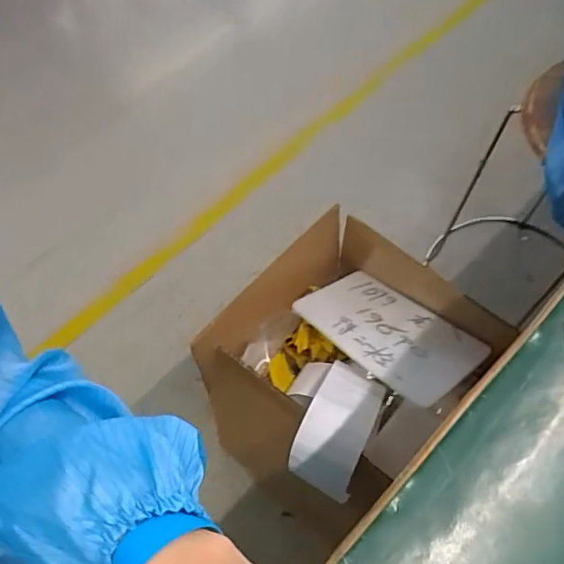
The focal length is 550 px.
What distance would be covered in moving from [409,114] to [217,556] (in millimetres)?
1149

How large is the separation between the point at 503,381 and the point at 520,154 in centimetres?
109.9

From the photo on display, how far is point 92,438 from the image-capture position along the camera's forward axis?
26.3cm

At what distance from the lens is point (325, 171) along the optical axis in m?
1.357

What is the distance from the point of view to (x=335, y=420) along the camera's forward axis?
0.634 m

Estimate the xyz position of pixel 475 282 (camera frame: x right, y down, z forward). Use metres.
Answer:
(0.385, 0.009, 1.118)

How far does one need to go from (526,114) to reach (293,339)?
522 mm

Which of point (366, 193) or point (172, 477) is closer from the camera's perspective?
point (172, 477)

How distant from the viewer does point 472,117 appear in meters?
1.237

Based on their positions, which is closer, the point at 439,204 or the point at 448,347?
the point at 448,347

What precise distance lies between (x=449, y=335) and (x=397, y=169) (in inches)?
25.22

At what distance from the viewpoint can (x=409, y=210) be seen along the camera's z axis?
4.451 feet

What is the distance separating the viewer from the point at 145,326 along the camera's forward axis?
3.604 ft

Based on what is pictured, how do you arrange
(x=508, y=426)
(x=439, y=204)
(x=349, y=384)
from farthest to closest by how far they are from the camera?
(x=439, y=204) → (x=349, y=384) → (x=508, y=426)

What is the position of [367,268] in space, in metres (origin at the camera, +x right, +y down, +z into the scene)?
(0.131, -0.016, 0.855)

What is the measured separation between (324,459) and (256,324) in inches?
9.33

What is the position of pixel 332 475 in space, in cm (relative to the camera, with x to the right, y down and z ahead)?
(6.2, 23.3, 62.7)

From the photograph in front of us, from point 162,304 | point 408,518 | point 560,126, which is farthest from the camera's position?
point 162,304

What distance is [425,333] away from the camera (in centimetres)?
78.3

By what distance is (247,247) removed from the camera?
115.0 cm

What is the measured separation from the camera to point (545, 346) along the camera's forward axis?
1.027 ft

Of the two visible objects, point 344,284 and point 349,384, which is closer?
point 349,384

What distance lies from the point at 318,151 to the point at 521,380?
109.2cm
